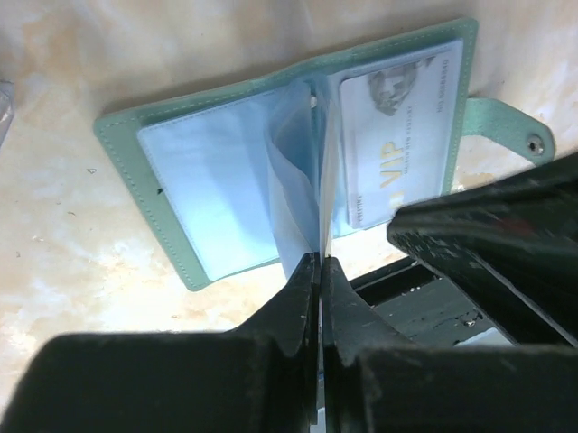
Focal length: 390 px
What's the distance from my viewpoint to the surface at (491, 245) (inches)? Approximately 4.2 inches.
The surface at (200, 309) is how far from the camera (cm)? That's 23.1 centimetres.
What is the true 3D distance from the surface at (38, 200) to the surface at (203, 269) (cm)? I get 8.1 centimetres.
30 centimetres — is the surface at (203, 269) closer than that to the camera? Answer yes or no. Yes.
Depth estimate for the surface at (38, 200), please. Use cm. Maybe 16.1 centimetres.
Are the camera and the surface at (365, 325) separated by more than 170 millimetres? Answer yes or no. No.
